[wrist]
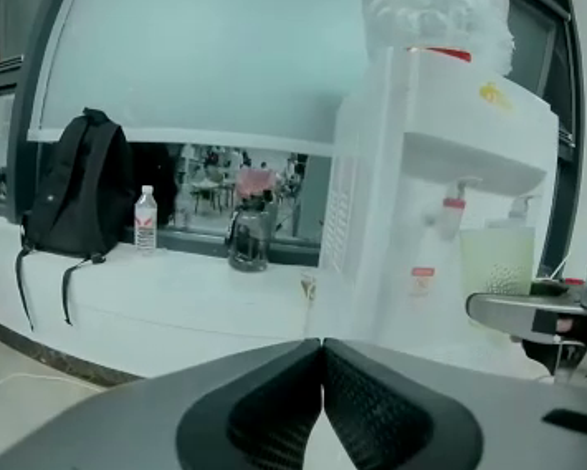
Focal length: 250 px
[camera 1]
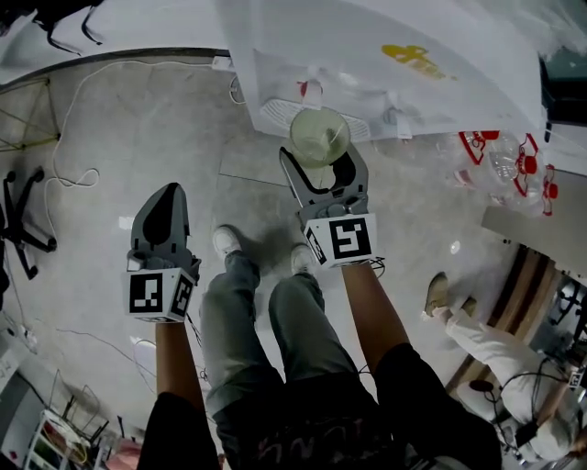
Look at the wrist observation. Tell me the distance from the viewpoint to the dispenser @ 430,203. 27.6 cm
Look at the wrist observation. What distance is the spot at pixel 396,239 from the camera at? 28.3 cm
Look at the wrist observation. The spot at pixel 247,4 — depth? 70.8 cm
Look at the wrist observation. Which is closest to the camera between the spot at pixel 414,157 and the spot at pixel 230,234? The spot at pixel 414,157
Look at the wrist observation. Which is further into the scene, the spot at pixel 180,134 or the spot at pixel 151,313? The spot at pixel 180,134
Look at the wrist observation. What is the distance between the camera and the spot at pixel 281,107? 80.8 cm
